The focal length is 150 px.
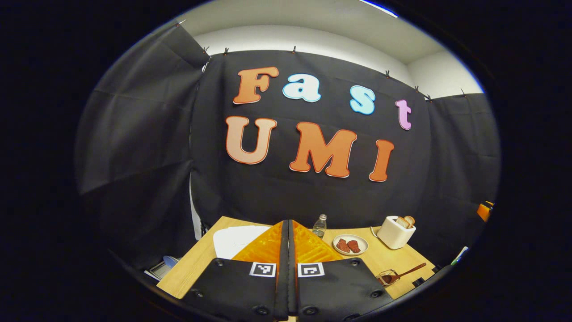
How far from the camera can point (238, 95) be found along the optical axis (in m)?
0.720

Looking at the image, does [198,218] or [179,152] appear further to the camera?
[198,218]

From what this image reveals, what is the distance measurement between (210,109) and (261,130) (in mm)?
399

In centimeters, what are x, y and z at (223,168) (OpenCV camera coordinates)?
(-39.6, 3.8, 82.1)

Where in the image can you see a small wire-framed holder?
(388,277)

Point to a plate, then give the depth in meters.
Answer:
(351, 244), 0.566 meters

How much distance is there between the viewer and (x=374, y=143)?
0.724 metres

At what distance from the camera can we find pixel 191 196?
85.1 centimetres

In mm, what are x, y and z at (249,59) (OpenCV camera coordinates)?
(-251, -783, 687)

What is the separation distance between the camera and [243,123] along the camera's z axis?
733mm

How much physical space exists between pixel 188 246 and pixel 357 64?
79.21 inches

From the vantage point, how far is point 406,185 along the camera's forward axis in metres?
0.769

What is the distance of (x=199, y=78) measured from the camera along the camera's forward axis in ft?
2.241

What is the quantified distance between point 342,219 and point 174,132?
1.183 metres

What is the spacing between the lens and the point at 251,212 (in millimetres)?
813

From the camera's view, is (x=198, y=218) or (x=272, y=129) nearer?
(x=272, y=129)

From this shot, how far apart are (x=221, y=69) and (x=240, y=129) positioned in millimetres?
541

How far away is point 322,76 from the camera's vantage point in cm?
67.6

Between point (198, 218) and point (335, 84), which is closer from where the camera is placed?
point (335, 84)
